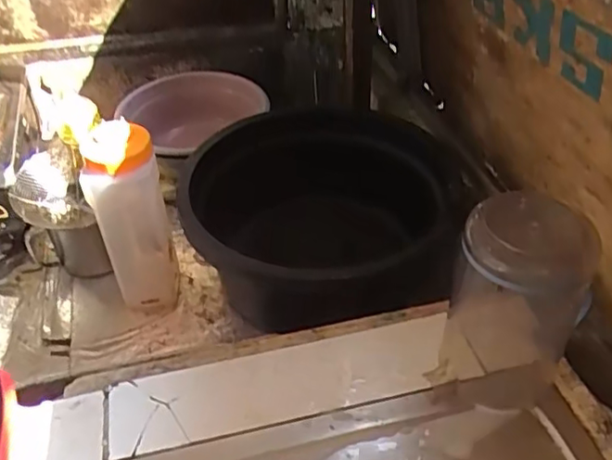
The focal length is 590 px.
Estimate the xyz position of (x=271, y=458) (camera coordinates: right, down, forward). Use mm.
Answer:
(-34, 222, 578)

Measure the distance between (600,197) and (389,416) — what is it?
1.043 feet

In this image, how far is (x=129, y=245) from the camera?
1.017 m

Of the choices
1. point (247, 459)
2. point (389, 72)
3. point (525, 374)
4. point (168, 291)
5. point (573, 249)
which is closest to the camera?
point (573, 249)

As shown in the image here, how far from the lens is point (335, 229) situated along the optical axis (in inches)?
47.48

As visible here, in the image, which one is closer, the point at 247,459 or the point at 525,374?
the point at 247,459

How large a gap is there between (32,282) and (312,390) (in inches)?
25.45

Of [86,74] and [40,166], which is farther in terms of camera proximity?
[86,74]

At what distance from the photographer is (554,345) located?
0.650 m

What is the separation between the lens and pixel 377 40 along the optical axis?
1643 mm

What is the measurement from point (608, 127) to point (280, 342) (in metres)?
0.417

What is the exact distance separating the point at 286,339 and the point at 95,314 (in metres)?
0.471

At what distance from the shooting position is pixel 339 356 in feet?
2.223

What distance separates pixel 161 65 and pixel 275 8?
13.40 inches

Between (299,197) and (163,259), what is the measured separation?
330 millimetres

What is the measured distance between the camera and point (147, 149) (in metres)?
0.853

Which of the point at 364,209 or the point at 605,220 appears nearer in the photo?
the point at 605,220

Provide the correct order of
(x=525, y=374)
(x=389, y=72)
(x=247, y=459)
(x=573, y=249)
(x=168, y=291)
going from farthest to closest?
(x=389, y=72) → (x=168, y=291) → (x=525, y=374) → (x=247, y=459) → (x=573, y=249)

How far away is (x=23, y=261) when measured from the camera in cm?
108.6

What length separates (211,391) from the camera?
639 mm

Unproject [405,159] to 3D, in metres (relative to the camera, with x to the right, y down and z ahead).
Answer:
(0.177, -0.126, 1.056)

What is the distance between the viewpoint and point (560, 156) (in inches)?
27.86

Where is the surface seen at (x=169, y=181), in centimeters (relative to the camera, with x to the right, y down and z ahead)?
(-28.5, -10.1, 123.7)
